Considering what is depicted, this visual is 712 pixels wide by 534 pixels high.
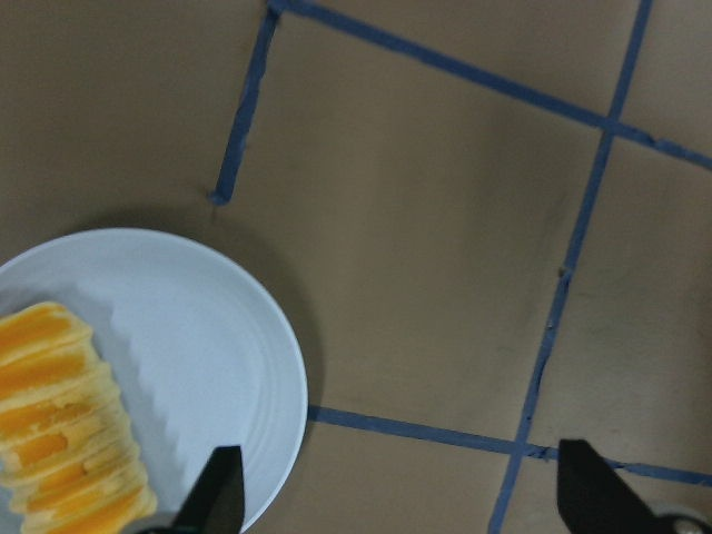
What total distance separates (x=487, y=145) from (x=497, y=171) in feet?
0.062

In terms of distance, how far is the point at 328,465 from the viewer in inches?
13.35

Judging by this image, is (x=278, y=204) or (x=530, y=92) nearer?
(x=278, y=204)

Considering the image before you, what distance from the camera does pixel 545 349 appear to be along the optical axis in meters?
0.364

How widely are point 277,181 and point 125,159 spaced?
86 mm

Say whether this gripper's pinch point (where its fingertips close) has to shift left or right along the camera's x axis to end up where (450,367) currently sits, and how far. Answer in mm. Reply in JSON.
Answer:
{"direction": "right", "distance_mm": 49}

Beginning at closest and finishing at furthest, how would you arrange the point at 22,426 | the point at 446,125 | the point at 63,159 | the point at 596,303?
the point at 22,426 → the point at 63,159 → the point at 446,125 → the point at 596,303

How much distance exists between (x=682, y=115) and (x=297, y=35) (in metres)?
0.277

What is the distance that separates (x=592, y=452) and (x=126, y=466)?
23.3 centimetres

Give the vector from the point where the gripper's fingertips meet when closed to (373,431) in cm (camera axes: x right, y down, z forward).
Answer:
(-0.4, 5.2, 18.3)

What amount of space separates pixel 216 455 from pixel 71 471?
0.544 feet

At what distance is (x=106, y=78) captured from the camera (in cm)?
28.6

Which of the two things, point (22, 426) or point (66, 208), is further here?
point (66, 208)

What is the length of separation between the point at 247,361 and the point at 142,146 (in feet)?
0.460

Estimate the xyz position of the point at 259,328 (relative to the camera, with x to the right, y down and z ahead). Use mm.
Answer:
(-63, 40, 314)

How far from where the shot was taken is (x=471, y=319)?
0.350m

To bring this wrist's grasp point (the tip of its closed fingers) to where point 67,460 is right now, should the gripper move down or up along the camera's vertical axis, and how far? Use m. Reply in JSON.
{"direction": "down", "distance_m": 0.038}

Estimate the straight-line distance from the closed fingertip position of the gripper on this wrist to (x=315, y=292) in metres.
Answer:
0.175

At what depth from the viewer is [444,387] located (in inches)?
13.80

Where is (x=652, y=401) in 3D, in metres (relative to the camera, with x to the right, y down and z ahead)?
(0.220, 0.104, 0.389)

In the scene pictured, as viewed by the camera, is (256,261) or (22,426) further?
(256,261)

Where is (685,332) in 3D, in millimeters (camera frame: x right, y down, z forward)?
(245, 52, 388)

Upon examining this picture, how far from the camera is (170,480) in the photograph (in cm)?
31.4

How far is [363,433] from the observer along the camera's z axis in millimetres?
342

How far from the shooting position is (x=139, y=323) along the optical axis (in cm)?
30.0

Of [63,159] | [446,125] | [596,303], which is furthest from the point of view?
[596,303]

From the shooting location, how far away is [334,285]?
0.327 m
